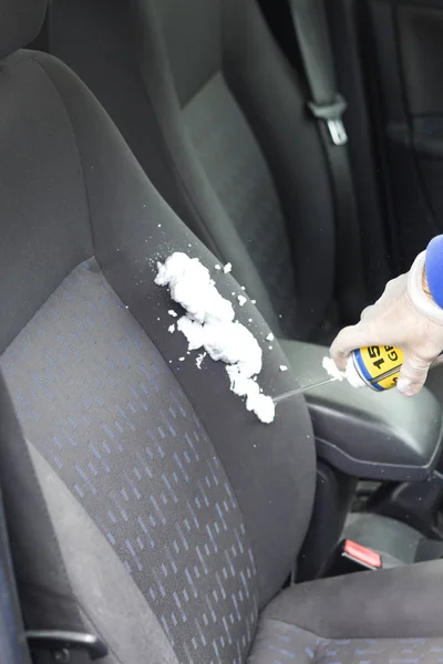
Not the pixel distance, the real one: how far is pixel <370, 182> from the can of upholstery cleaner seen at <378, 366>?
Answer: 0.85 m
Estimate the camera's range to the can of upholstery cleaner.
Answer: 1.51 m
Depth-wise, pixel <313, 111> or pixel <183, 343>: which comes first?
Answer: pixel <183, 343>
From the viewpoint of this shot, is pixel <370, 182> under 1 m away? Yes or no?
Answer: no
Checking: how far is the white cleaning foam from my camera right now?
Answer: 1.56 m
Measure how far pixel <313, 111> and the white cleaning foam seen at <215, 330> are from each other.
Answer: 0.71 m
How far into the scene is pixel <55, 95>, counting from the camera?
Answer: 1.43 m
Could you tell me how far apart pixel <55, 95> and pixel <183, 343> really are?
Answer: 0.31 m
